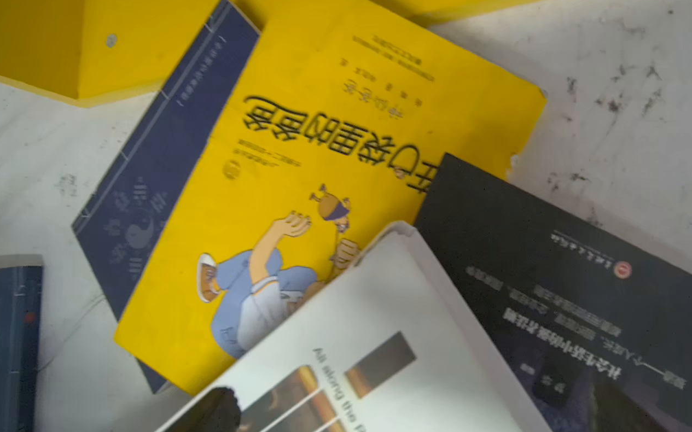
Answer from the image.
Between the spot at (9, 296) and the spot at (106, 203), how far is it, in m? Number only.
0.108
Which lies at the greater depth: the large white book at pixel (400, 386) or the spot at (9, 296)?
spot at (9, 296)
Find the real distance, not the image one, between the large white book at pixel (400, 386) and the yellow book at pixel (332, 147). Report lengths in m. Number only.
0.110
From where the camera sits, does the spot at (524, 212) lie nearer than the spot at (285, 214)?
yes
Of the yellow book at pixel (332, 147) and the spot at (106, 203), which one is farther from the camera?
spot at (106, 203)
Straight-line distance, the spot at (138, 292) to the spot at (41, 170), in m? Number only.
0.181
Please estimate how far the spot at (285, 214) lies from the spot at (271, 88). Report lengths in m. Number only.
0.062
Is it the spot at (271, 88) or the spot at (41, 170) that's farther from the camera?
spot at (41, 170)
